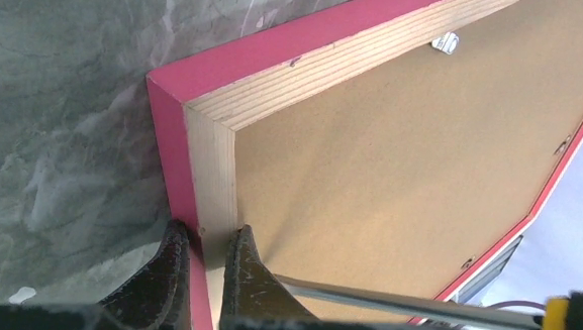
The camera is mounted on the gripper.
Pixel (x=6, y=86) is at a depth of 0.087 metres.
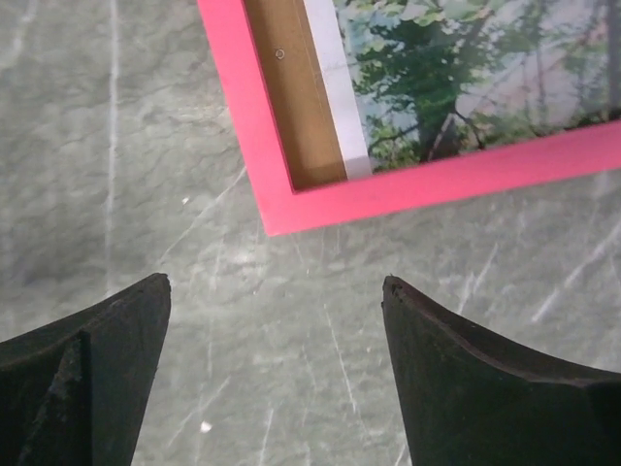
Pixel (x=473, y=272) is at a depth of 0.255 metres.
